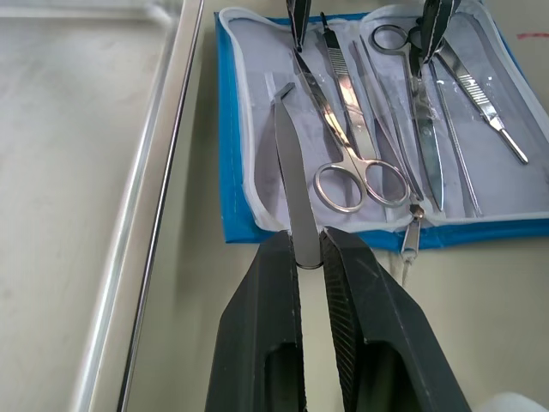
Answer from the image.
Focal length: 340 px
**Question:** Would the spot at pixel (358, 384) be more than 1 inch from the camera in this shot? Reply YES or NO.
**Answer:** YES.

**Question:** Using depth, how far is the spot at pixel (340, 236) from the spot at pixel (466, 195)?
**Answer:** It comes to 4.0 inches.

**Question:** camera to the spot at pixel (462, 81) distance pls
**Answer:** Somewhere near 7.5 inches.

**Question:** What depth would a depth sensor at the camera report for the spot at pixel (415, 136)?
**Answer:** That's 6.9 inches.

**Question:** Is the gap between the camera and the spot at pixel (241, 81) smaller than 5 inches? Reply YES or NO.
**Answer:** NO.

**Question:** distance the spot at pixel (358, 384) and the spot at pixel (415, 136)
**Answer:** That's roughly 5.7 inches.

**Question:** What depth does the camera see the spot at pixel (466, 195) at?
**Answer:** Close to 6.2 inches.

